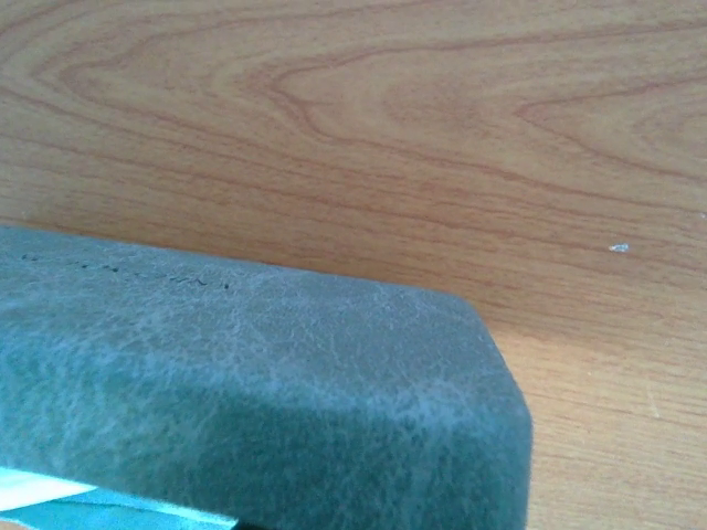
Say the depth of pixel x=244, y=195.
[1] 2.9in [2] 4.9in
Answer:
2
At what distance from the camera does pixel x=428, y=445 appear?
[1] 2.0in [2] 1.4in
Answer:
1
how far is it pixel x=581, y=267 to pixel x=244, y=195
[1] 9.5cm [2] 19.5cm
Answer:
1
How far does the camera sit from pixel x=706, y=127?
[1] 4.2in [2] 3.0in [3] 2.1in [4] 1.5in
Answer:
1
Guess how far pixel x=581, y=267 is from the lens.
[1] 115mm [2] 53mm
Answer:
1
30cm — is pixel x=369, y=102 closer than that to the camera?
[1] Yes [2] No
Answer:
1
